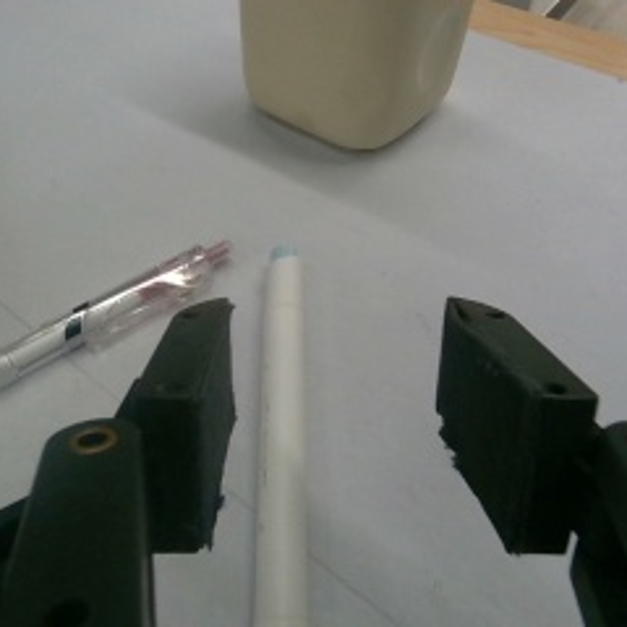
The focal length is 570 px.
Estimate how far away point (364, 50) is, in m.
0.21
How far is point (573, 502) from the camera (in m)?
0.07
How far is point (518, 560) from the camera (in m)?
0.14
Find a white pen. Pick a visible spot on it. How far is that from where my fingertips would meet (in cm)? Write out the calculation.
Where the fingertips would meet: pixel (331, 345), depth ~ 11.2 cm
White pen: pixel (280, 432), depth ~ 15.8 cm
Ahead = object depth - fingertip depth = 15.8 - 11.2 = 4.6 cm
Right of the fingertips ~ -1.0 cm
Down from the fingertips ~ 2.7 cm
Distance = sqrt(ahead**2 + right**2 + down**2) = sqrt(4.6**2 + (-1.0)**2 + 2.7**2) = 5.4 cm
